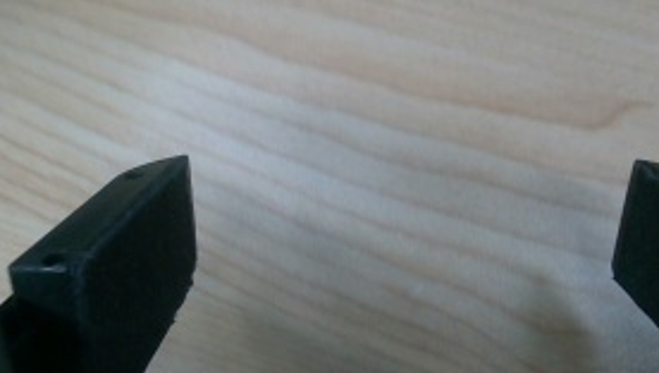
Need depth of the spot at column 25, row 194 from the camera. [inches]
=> 5 in
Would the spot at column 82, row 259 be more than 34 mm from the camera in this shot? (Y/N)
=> Y
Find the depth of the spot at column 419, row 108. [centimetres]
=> 14 cm
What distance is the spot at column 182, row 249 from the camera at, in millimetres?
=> 88 mm
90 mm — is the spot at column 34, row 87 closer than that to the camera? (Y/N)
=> N
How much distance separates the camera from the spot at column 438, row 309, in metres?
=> 0.11 m
